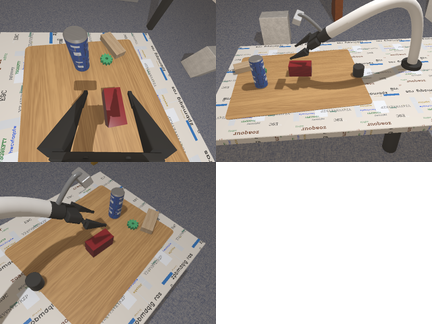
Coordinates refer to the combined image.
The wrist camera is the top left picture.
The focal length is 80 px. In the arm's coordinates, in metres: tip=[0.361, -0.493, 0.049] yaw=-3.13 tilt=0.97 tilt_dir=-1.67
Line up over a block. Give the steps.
Block: pixel (114, 107)
Where the gripper would land if it went straight down: (101, 101)
Error right in the picture ≈ 0.029 m
Error up in the picture ≈ -0.022 m
Picture right, in the arm's axes = (cos(yaw), sin(yaw)) = (cos(-3.13), sin(-3.13)) = (-1.000, -0.012)
Picture up, in the arm's axes = (-sin(yaw), cos(yaw)) = (0.012, -1.000)
Move = error right × picture right + error up × picture up = 0.029 × (-1.000, -0.012) + (-0.022) × (0.012, -1.000) = (-0.029, 0.022) m
New position = tip + move = (0.361, -0.493) + (-0.029, 0.022) = (0.332, -0.471) m
Distance to move = √((-0.029)² + 0.022²) = 0.036 m
Lined up to begin with (within 0.02 m)? 0.036 ≥ 0.02, so no
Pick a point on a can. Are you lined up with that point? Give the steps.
Can: pixel (77, 46)
Where the gripper would land if it went straight down: (101, 101)
Error right in the picture ≈ -0.069 m
Error up in the picture ≈ 0.101 m
Picture right, in the arm's axes = (cos(yaw), sin(yaw)) = (cos(-3.13), sin(-3.13)) = (-1.000, -0.012)
Picture up, in the arm's axes = (-sin(yaw), cos(yaw)) = (0.012, -1.000)
Move = error right × picture right + error up × picture up = -0.069 × (-1.000, -0.012) + 0.101 × (0.012, -1.000) = (0.070, -0.100) m
New position = tip + move = (0.361, -0.493) + (0.070, -0.100) = (0.431, -0.593) m
Distance to move = √(0.070² + (-0.100)²) = 0.122 m
Lined up (within 0.02 m)? 0.122 ≥ 0.02, so no
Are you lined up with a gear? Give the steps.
Gear: pixel (105, 60)
Where the gripper would land if it went straight down: (101, 101)
Error right in the picture ≈ 0.008 m
Error up in the picture ≈ 0.149 m
Picture right, in the arm's axes = (cos(yaw), sin(yaw)) = (cos(-3.13), sin(-3.13)) = (-1.000, -0.012)
Picture up, in the arm's axes = (-sin(yaw), cos(yaw)) = (0.012, -1.000)
Move = error right × picture right + error up × picture up = 0.008 × (-1.000, -0.012) + 0.149 × (0.012, -1.000) = (-0.006, -0.149) m
New position = tip + move = (0.361, -0.493) + (-0.006, -0.149) = (0.355, -0.642) m
Distance to move = √((-0.006)² + (-0.149)²) = 0.149 m
Lined up (within 0.02 m)? 0.149 ≥ 0.02, so no
